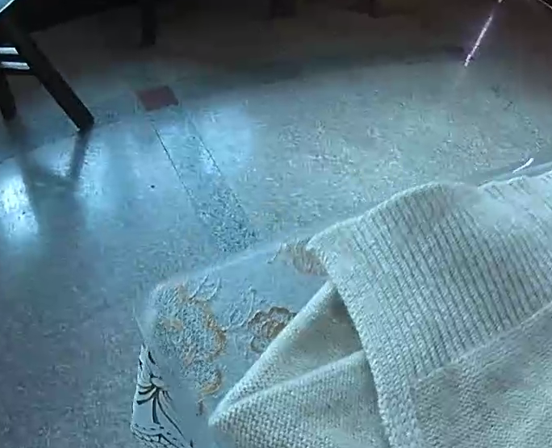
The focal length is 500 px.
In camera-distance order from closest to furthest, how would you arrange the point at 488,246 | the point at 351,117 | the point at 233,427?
the point at 233,427 < the point at 488,246 < the point at 351,117

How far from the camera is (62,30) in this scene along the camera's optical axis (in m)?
1.793

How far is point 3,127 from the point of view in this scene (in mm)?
1428

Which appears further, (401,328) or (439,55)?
(439,55)

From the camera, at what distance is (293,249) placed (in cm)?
24.9

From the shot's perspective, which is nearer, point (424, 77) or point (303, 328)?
point (303, 328)

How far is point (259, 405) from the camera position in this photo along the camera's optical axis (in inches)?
7.09

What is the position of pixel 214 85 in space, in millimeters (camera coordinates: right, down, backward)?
(-203, -468, -1605)

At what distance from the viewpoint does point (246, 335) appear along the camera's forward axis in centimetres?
21.5

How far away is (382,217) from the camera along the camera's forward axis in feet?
0.804

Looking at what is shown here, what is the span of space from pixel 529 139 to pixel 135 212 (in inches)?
55.81

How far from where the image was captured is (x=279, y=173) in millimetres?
1385

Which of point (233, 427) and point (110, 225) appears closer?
point (233, 427)

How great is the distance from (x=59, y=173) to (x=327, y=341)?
1.300 meters

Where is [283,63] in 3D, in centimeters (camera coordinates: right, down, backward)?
(2.2, -58.3, -172.5)

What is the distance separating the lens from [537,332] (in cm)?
21.8

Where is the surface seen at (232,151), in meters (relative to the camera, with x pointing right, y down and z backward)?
(-0.125, -0.212, -1.421)

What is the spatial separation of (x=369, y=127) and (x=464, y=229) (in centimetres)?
136.2

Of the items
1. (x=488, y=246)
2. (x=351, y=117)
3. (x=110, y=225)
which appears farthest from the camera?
(x=351, y=117)

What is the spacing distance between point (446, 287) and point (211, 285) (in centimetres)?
11.6

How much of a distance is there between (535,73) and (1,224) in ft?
7.313

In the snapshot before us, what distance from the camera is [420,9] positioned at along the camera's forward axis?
2215 millimetres

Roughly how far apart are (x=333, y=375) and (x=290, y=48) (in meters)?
1.759
